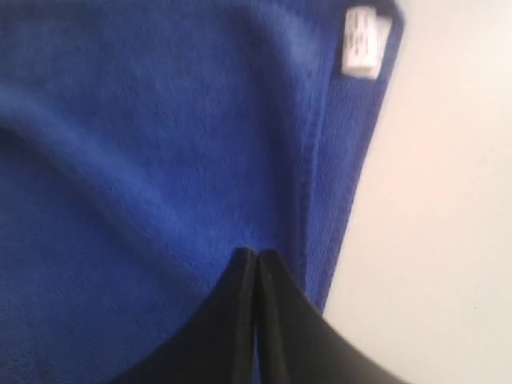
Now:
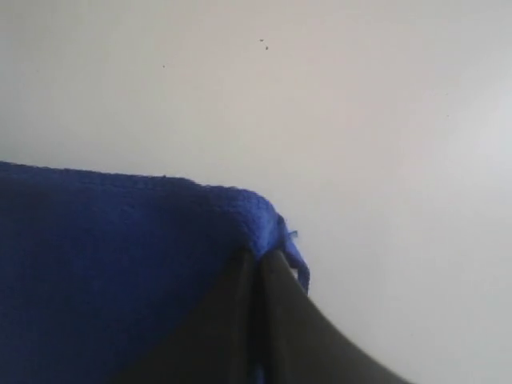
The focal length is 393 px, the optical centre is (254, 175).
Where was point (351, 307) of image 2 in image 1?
[440, 67]
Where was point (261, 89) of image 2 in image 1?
out of view
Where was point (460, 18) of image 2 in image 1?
out of view
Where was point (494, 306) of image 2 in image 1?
out of view
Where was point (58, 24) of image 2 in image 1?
out of view
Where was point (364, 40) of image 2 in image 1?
out of view
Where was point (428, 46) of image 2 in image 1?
out of view
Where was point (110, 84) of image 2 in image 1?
out of view
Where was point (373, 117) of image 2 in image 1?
out of view
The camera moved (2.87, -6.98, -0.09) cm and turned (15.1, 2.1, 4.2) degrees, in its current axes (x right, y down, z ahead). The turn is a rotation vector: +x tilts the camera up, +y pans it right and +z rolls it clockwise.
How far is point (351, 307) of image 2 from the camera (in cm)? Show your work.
Match in image 1: (440, 67)
Lens distortion: small
Without the rotation = (440, 67) rotated by (-15.1, -2.1, -4.2) degrees = (412, 162)
Disparity in y = 162 - 307 = -145 px
Pixels from centre = 162 - 175 = -13 px
Depth = (focal length * move down - pixels from centre * move ahead) / disparity = (393 * (-6.98) - (-13) * (-0.09)) / (-145) = (-2743.14 - 1.17) / (-145) = -2744.31 / (-145) = 18.9 cm
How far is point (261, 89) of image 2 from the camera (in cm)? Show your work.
Match in image 1: out of view, so can't triangulate
Depth by eye ~ 23.4 cm
